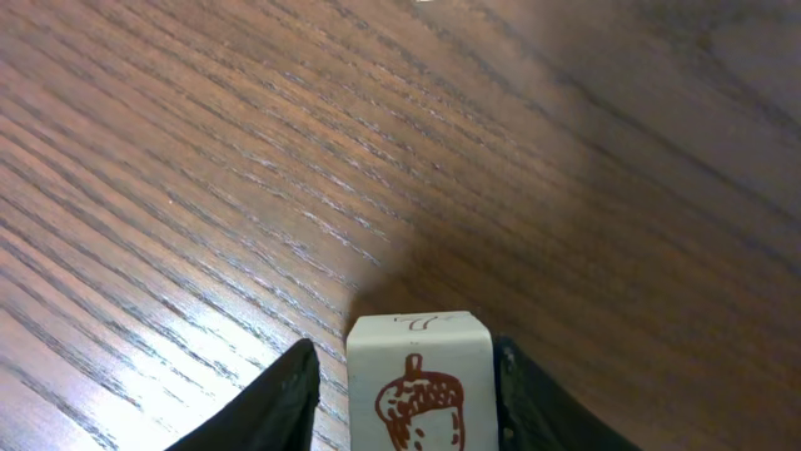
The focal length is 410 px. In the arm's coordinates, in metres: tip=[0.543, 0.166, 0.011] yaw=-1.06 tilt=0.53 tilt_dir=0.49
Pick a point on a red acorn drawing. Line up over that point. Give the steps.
Red acorn drawing: at (419, 375)
Going straight down, the gripper lands at: (395, 372)
Error right in the picture ≈ 0.005 m
Error up in the picture ≈ 0.001 m
Picture right, in the arm's axes = (cos(yaw), sin(yaw)) = (cos(-1.06), sin(-1.06)) = (0.489, -0.872)
Picture up, in the arm's axes = (-sin(yaw), cos(yaw)) = (0.872, 0.489)
Move = error right × picture right + error up × picture up = 0.005 × (0.489, -0.872) + 0.001 × (0.872, 0.489) = (0.003, -0.004) m
Goal = tip + move = (0.543, 0.166) + (0.003, -0.004) = (0.546, 0.162) m
Distance to move = √(0.003² + (-0.004)²) = 0.005 m
Lined up before moving (within 0.02 m)? 0.005 < 0.02, so yes
